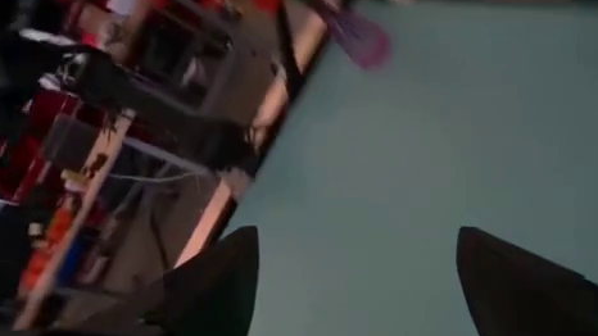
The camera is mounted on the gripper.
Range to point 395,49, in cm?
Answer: 66.1 cm
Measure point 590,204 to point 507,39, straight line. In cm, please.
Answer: 24.2 cm
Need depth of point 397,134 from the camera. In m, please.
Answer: 0.579 m
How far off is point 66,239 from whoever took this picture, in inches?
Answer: 115.7 in
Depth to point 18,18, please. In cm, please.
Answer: 40.4 cm
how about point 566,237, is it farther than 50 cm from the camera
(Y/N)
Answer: N
